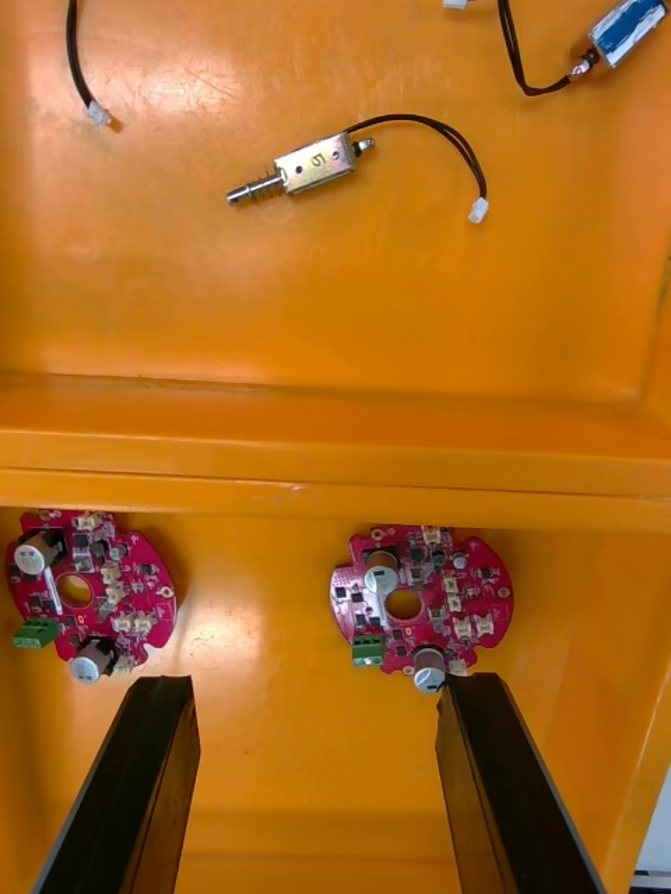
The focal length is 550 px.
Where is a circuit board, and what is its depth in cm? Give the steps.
Pixel: (394, 591)
Edges: (332, 599), (512, 599)
Span in pixels = 512 - 332 = 180 px
Physical span ≈ 9.0 cm
Depth = focal length × physical span / span in pixels = 550 × 9.0 / 180 = 27.5 cm
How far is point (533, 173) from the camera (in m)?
0.23
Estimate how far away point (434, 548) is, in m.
0.27
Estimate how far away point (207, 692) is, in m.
0.30
